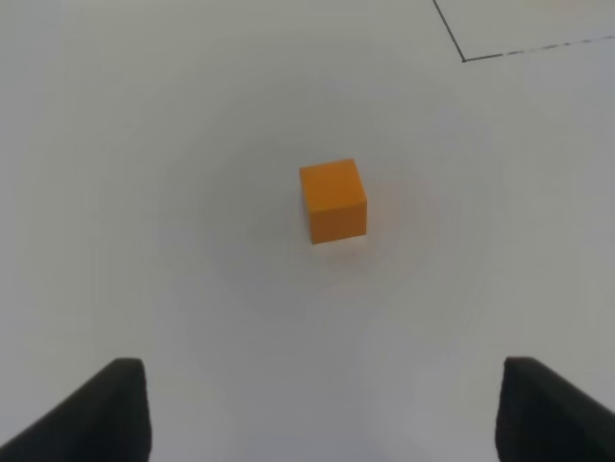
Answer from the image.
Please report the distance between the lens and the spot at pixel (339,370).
26.2 cm
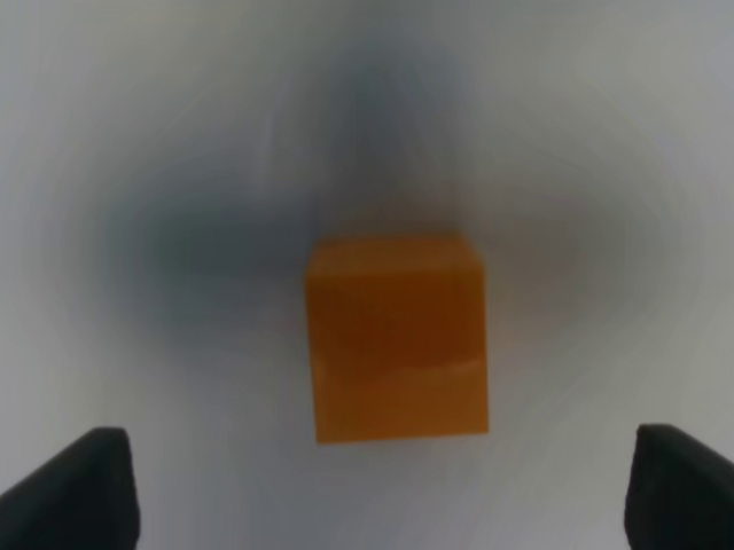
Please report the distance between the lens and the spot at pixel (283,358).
16.6 cm
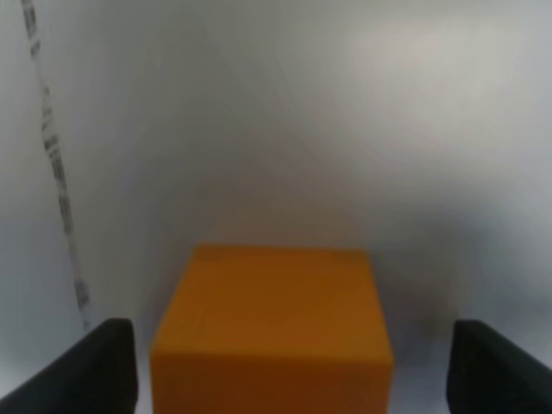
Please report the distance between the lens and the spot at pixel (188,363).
8.5 cm
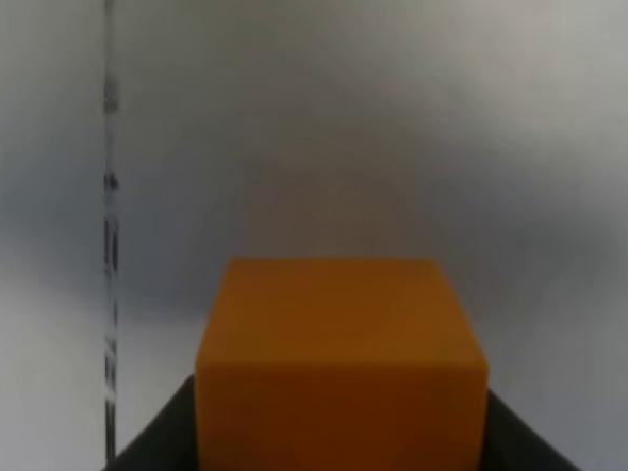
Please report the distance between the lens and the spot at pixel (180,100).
13.2 cm
